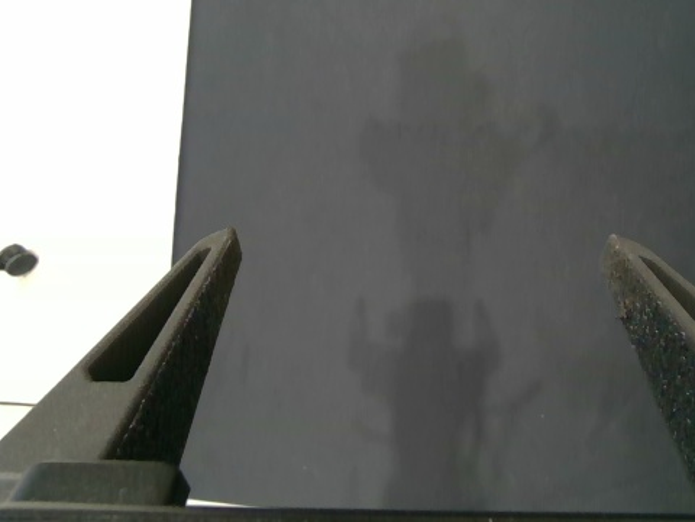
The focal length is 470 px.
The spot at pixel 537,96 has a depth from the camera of 43 centimetres.
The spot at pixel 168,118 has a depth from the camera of 49 centimetres.
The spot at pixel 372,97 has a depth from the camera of 46 centimetres.
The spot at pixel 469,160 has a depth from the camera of 43 centimetres.
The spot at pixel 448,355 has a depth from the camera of 43 centimetres.
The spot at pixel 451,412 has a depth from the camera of 42 centimetres.
